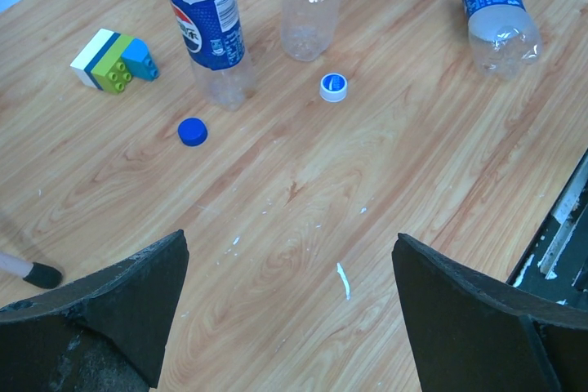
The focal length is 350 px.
<question>Which way — left or right — should the gripper slide to line up with the blue cap at pixel (192, 131)?
A. right
B. left</question>
<answer>B</answer>
<question>If the gripper stays put, does the bottle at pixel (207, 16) need to shift left to align with it?
A. Yes
B. No</question>
<answer>B</answer>
<question>In the image, should the bottle move up or down to reach the blue cap at pixel (192, 131)?
A. up
B. down</question>
<answer>B</answer>
<question>Picture the gripper moving 50 cm forward the way it points: would its fingertips end up short of the blue cap at pixel (192, 131)?
A. No
B. Yes</question>
<answer>A</answer>
